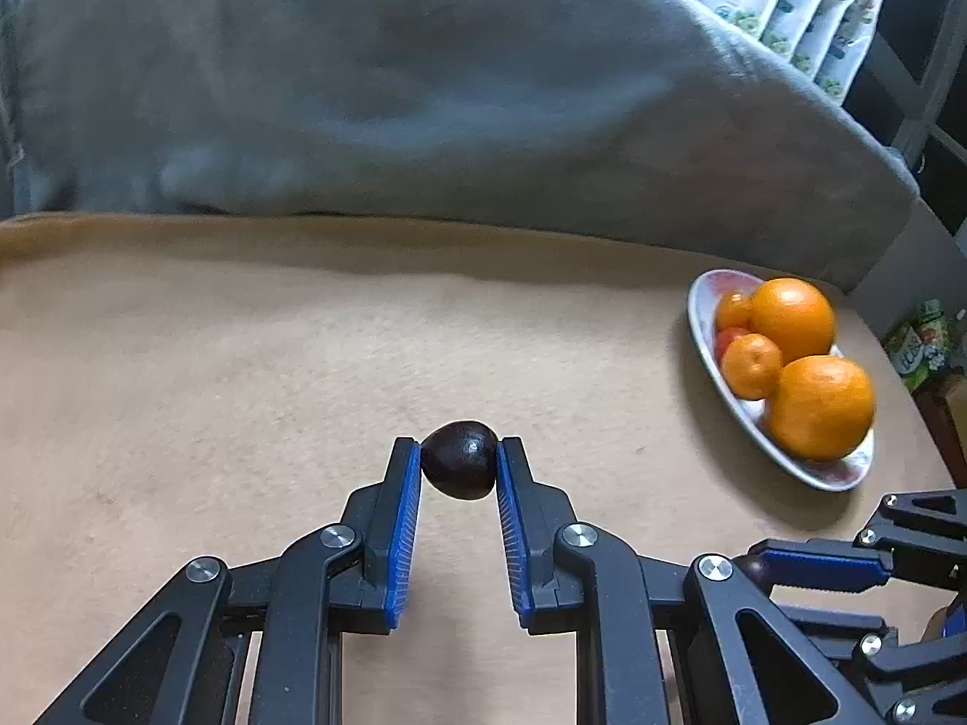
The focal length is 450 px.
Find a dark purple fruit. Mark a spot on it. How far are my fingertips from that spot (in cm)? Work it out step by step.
Where the fingertips would meet: at (457, 452), depth ≈ 13.1 cm
Dark purple fruit: at (460, 451), depth ≈ 11.6 cm
Forward = object depth - fingertip depth = 11.6 - 13.1 = -1.5 cm
Right of the fingertips ≈ 0.1 cm
Down from the fingertips ≈ -0.4 cm
Total distance = √(forward² + right² + down²) = √((-1.5)² + 0.1² + (-0.4)²) = 1.6 cm
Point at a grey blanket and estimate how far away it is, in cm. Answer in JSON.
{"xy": [231, 54], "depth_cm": 16.2}
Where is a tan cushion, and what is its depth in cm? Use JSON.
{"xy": [146, 396], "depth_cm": 15.7}
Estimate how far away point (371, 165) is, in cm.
20.6
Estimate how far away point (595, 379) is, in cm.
22.4
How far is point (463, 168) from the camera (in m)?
0.216
